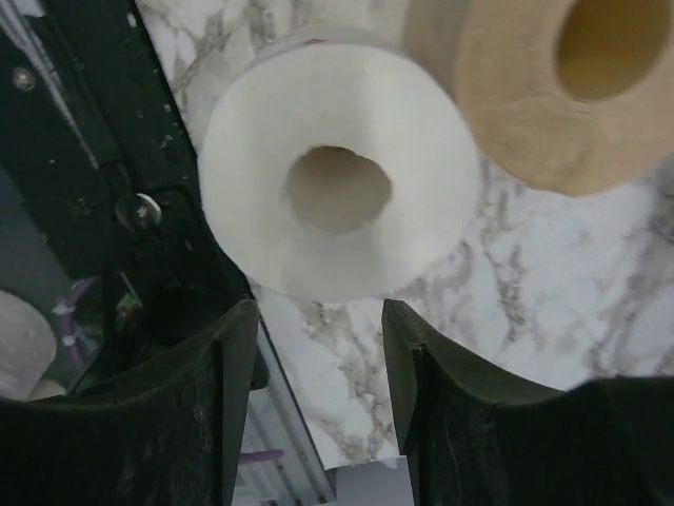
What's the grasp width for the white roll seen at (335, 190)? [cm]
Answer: 10.3 cm, roughly.
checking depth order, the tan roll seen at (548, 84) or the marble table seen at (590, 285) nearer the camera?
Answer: The tan roll sits closer.
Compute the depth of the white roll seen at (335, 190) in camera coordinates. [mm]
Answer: 170 mm, roughly.
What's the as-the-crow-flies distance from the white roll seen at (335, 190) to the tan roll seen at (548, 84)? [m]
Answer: Approximately 0.087 m.
